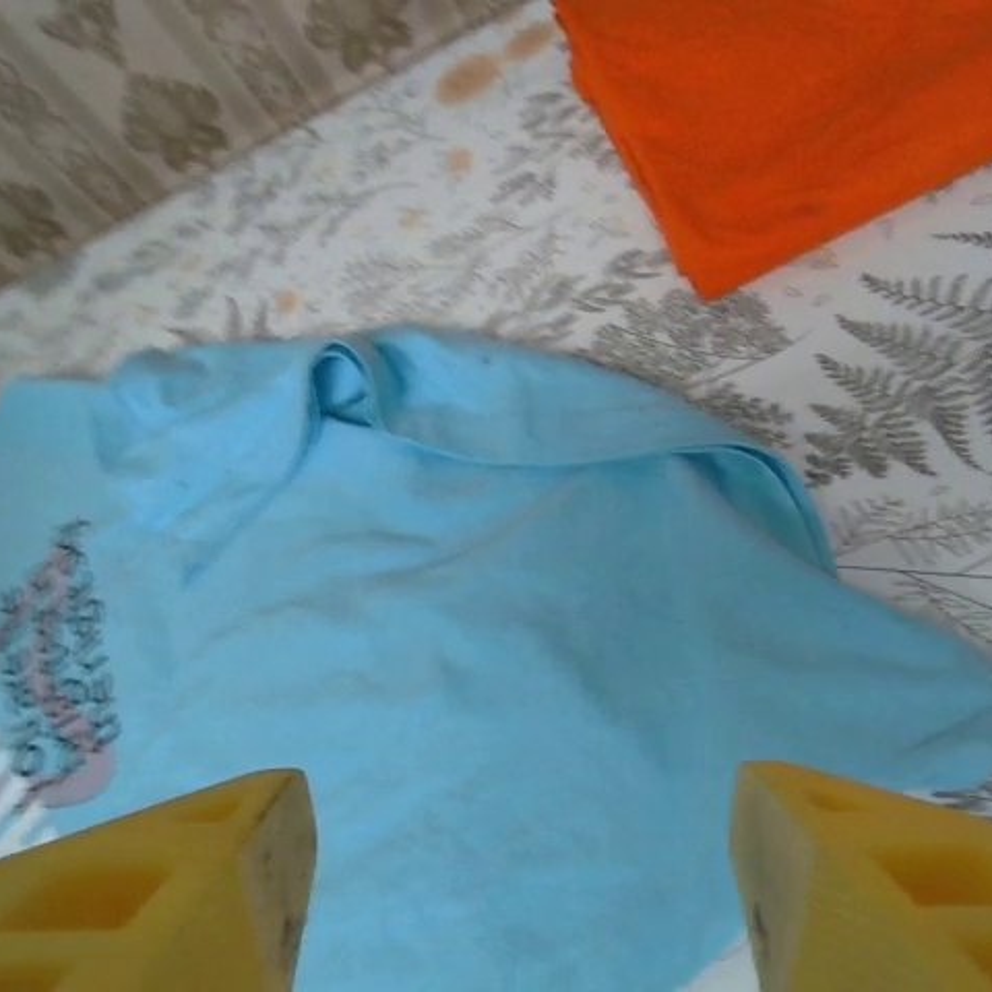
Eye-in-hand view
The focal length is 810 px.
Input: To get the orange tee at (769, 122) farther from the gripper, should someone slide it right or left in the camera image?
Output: right
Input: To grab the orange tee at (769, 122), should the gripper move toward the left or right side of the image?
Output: right
